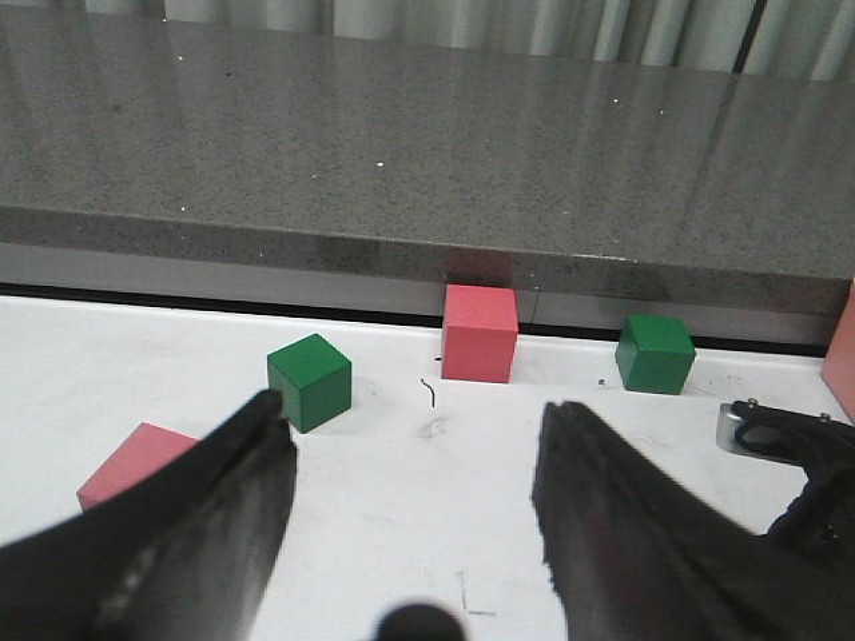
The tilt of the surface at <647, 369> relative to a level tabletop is 89 degrees.
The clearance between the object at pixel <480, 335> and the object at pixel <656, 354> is 9.7 cm.
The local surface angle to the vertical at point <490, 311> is 89 degrees.
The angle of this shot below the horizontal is 37 degrees.
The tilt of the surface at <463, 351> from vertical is 2 degrees.
